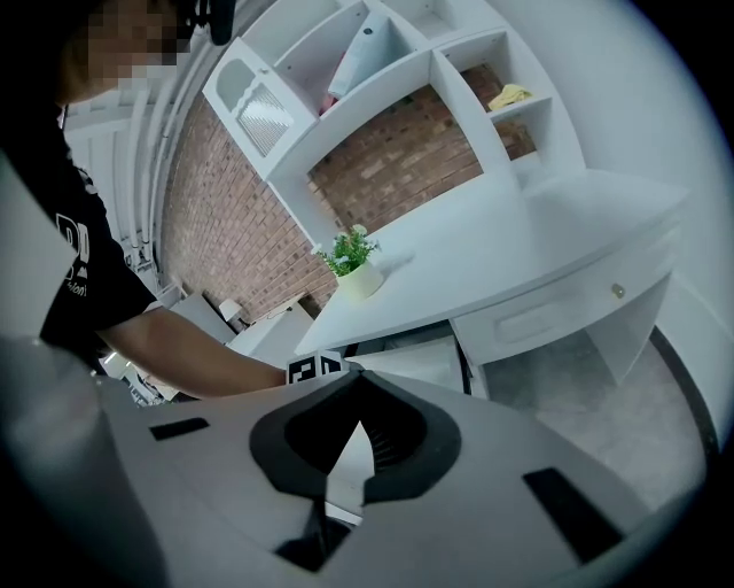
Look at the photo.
* **range to pixel 266,222:** 1008 millimetres
* **pixel 369,302 compared to pixel 329,196, nearer:** Pixel 369,302
* **point-to-point distance pixel 266,222–pixel 259,309:** 933 millimetres
* **pixel 376,144 camera range:** 639 millimetres
* **depth of pixel 259,309:** 1551 millimetres
* **direct distance pixel 369,302–pixel 376,144:** 705 millimetres
